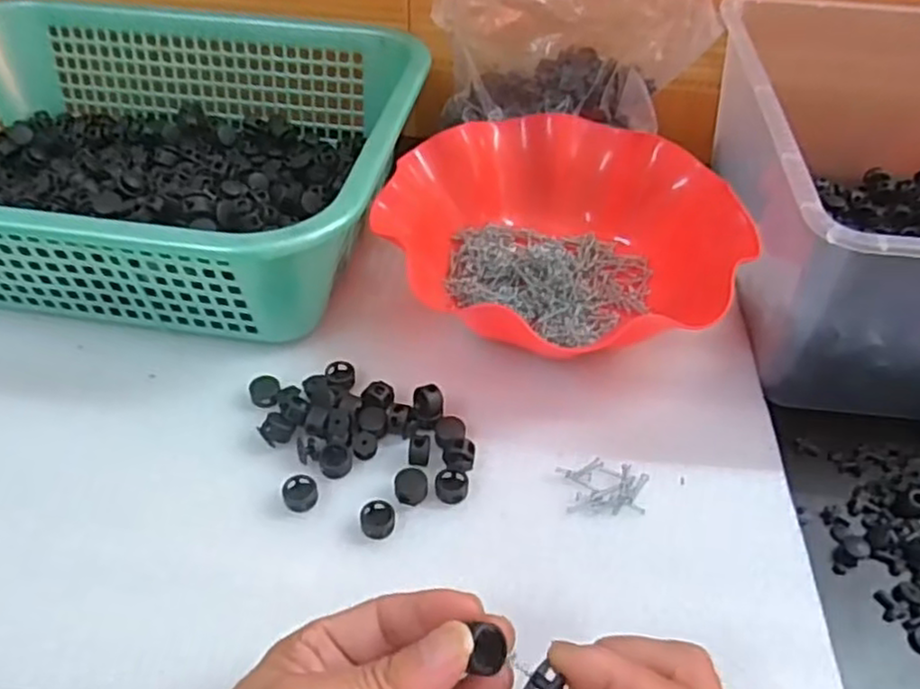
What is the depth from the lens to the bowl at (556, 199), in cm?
47.3
